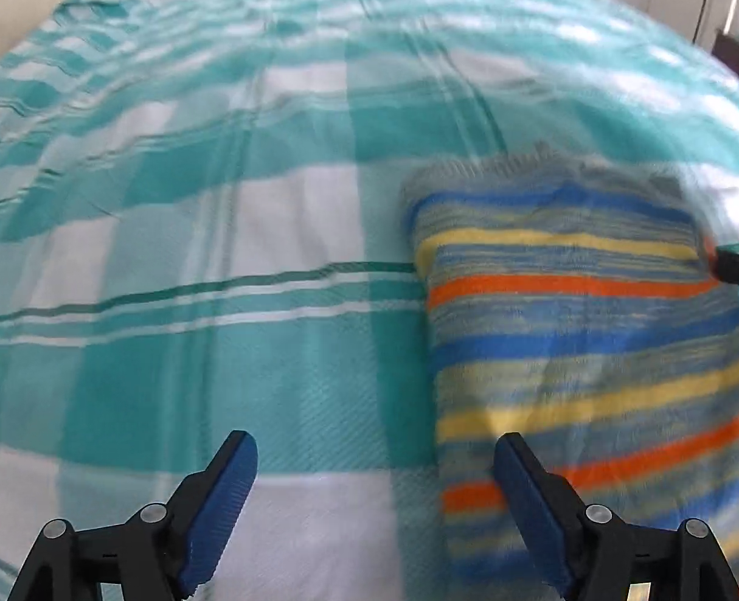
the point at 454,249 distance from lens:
6.0 inches
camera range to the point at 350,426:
5.6 inches
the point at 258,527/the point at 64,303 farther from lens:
the point at 64,303
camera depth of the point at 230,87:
12.5 inches
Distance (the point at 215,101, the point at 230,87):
1.1 inches
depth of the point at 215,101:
12.0 inches
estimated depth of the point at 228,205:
8.5 inches
